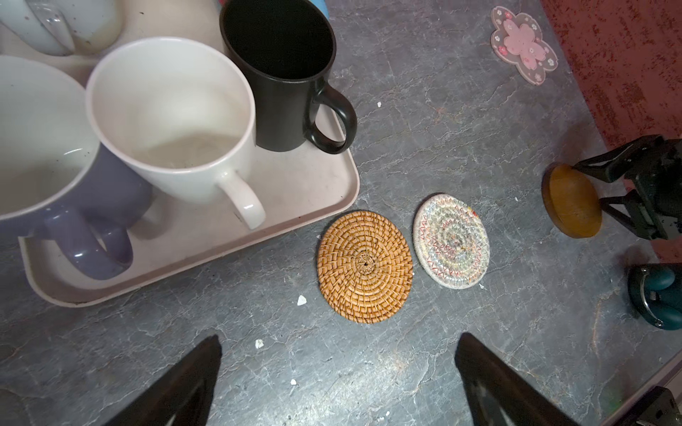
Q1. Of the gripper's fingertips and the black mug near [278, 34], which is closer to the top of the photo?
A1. the black mug near [278, 34]

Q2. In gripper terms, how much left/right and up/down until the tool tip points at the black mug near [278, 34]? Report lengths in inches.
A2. 2.0 left, 4.8 up

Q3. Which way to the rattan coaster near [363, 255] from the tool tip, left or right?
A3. right

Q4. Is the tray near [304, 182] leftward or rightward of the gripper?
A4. left

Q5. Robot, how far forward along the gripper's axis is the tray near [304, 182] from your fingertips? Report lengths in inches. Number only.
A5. 7.0

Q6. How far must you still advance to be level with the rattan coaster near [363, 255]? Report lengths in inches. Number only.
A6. 5.7

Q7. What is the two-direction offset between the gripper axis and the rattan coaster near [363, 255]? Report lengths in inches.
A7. 1.1 right, 2.5 down

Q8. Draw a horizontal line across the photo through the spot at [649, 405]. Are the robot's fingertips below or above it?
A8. above

